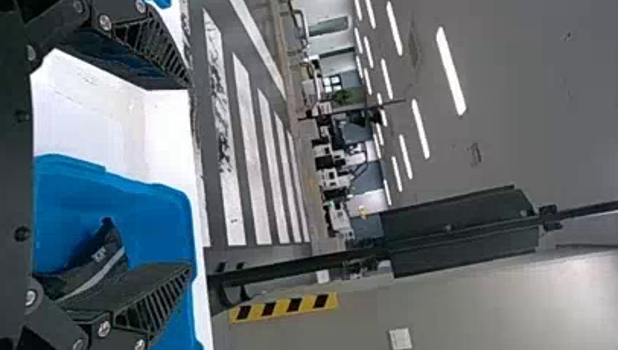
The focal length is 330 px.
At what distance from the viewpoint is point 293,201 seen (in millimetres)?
5567

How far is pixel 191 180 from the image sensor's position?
647mm

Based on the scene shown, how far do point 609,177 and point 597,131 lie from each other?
31.0 cm

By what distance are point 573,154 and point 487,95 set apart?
140.6 centimetres

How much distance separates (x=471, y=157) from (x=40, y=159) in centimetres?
487.4

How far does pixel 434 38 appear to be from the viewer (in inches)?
196.37

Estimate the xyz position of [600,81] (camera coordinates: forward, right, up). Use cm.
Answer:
(207.6, 184.9, 59.6)

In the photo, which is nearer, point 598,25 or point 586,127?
point 598,25

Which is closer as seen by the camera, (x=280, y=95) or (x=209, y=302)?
(x=209, y=302)

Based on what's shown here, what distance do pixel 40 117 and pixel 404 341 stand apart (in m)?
2.339

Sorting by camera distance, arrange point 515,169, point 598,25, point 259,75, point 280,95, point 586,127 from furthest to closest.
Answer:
point 280,95, point 259,75, point 515,169, point 586,127, point 598,25

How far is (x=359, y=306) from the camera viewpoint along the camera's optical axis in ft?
7.385

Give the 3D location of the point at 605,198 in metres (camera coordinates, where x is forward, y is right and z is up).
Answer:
(2.230, 2.015, -0.160)

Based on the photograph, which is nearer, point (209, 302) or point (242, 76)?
point (209, 302)

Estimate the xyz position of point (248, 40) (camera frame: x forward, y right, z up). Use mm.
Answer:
(4770, -873, 1956)

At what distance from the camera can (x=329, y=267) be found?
1677 mm

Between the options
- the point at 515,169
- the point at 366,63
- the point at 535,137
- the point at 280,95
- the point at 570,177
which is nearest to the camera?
the point at 570,177

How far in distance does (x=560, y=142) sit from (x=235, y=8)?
3.975m

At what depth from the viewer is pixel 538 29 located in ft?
8.440

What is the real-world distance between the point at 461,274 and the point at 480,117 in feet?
7.961

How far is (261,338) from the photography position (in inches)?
91.46

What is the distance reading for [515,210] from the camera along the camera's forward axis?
158.1 centimetres

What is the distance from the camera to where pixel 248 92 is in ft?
13.671
